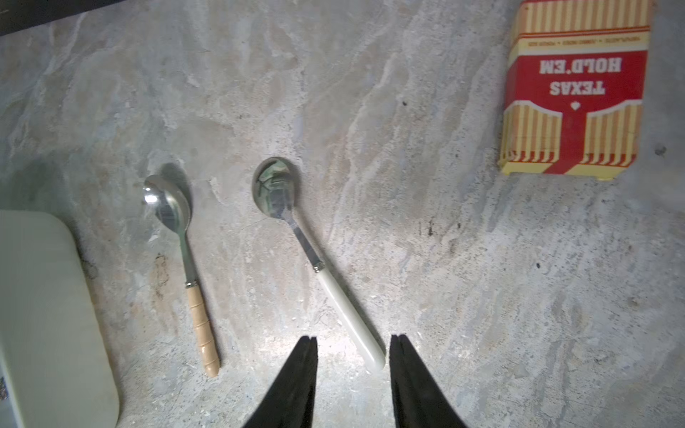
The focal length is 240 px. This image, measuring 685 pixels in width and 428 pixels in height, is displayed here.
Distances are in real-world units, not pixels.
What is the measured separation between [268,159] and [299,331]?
0.441ft

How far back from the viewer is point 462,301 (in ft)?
0.563

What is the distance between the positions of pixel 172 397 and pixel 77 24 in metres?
0.343

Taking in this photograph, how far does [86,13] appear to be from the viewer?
0.229m

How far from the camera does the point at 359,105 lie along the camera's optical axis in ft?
0.603

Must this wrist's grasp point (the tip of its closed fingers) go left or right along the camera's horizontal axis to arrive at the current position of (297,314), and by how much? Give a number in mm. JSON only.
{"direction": "left", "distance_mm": 42}

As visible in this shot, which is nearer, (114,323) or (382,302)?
(382,302)

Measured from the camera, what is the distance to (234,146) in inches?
8.07

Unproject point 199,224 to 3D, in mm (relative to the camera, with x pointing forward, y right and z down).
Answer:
(213, -131, 11)

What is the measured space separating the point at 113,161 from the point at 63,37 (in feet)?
0.405

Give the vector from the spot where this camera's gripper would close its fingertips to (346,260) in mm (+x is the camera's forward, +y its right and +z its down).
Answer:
(93, -1, -15)

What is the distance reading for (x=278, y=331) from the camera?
0.658ft

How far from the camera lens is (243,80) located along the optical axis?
0.202 meters

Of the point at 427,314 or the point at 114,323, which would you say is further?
the point at 114,323

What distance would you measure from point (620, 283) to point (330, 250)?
0.192 m

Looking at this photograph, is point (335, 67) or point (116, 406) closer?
point (335, 67)

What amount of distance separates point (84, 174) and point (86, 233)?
0.054 m

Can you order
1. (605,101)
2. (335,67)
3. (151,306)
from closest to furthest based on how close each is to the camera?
(605,101) → (335,67) → (151,306)

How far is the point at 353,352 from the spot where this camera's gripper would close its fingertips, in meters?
0.107

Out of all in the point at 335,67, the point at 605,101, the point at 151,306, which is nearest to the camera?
the point at 605,101

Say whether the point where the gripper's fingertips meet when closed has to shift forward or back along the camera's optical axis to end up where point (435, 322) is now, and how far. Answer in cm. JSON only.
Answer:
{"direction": "forward", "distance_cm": 8.0}

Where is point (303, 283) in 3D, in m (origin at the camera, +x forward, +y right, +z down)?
(0.195, -0.035, 0.055)

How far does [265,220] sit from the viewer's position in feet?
0.659

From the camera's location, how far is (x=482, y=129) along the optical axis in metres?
0.167

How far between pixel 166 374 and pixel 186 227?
5.21 inches

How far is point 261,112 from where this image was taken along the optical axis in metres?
0.200

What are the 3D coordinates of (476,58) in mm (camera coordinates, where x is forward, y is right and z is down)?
(167, 89, -99)
